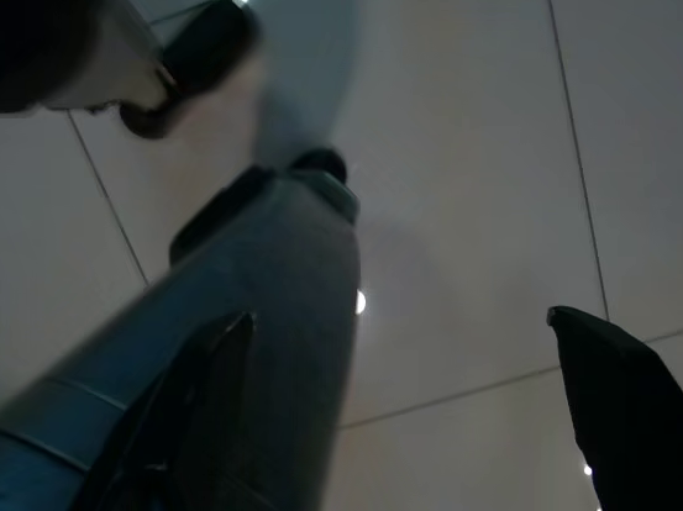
For this image, determine the depth of the spot at pixel x=214, y=99. (Unit: centimeters) Roughly is fine.
About 57 centimeters.
Is it the case that the spot at pixel x=371, y=84 is closer to the camera than the grey limb seen at x=248, y=331?
No.
Need to know the nearer one: the spot at pixel x=141, y=131 or the spot at pixel x=215, y=380.
The spot at pixel x=215, y=380.
Of the spot at pixel x=156, y=401 and the spot at pixel x=602, y=235, is the latter farther from the camera?
Yes.
How far does the spot at pixel x=614, y=310 lie from the point of view of this shot in centimeters? Roughly is fine.
About 61 centimeters.
What distance is there between the spot at pixel x=214, y=99 and the spot at pixel x=156, y=401 in centimeters? Roughly is fine.
About 55 centimeters.
Distance from the spot at pixel x=215, y=380 to the spot at pixel x=371, y=84 in centimeters? Roughly is fine.
About 53 centimeters.
